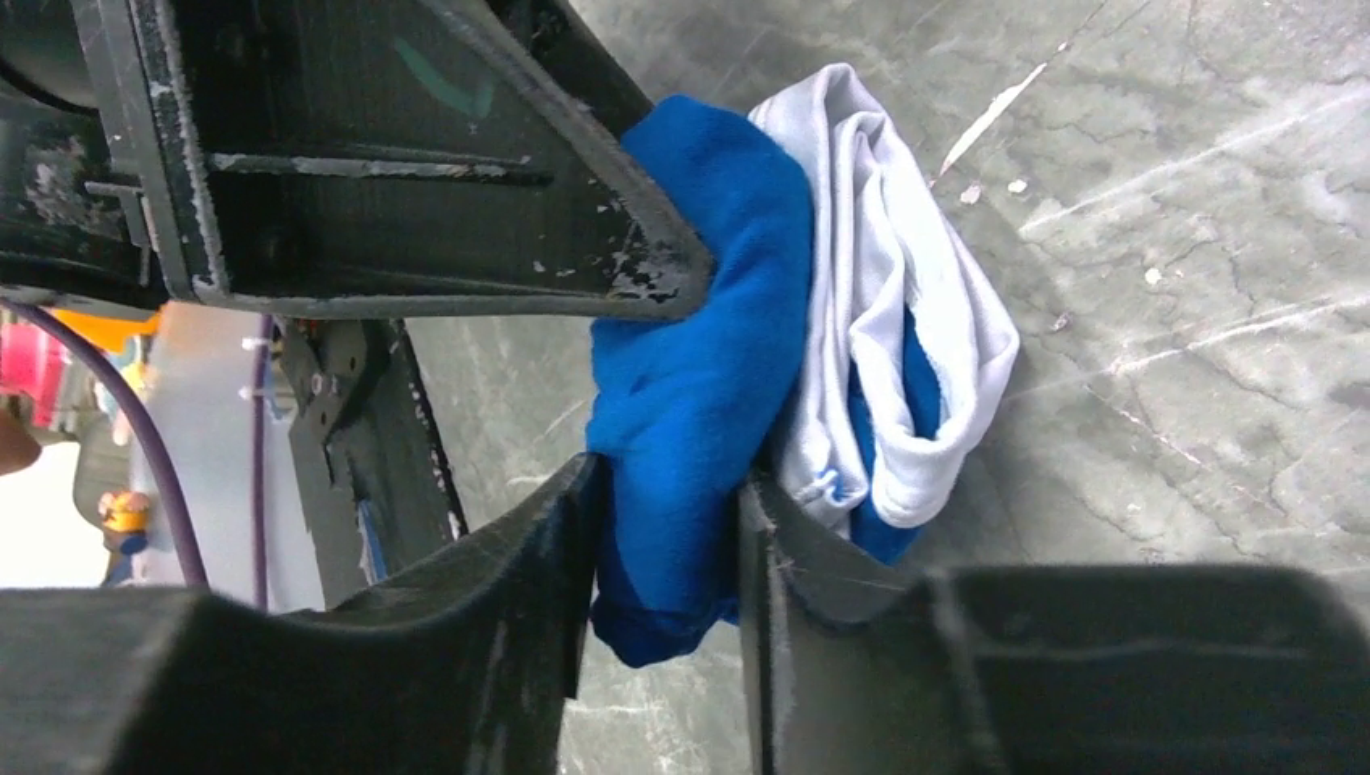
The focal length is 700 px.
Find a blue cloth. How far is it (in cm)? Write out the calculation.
Pixel: (697, 375)
Endpoints: (644, 664), (734, 114)
Size in the image = sqrt((734 - 644)^2 + (664 - 114)^2) = 557 px
True size: about 10.3 cm
Distance = focal length * true size / size in the image = 700 * 10.3 / 557 = 12.9 cm
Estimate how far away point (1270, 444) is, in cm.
10.0
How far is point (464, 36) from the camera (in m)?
0.102
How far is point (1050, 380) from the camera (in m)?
0.121
